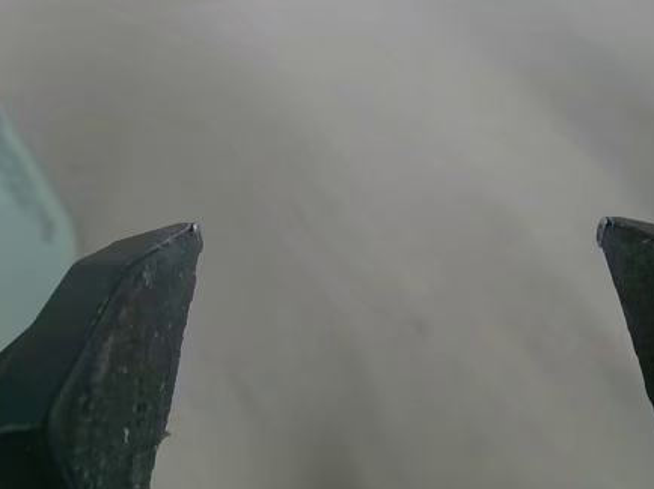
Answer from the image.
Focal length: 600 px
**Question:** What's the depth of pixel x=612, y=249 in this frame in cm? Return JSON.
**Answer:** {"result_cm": 9.6}

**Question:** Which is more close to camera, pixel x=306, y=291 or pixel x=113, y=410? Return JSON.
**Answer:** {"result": "pixel x=113, y=410"}

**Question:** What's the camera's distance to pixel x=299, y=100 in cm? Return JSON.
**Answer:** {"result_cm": 23.4}

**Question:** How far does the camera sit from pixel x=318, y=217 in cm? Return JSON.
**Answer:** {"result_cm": 19.4}

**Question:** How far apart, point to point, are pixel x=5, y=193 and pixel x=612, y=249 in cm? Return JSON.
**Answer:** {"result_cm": 13.4}

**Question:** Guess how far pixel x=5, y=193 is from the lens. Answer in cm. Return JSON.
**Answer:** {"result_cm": 14.5}

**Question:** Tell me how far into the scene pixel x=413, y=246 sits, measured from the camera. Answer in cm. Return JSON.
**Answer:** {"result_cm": 18.9}

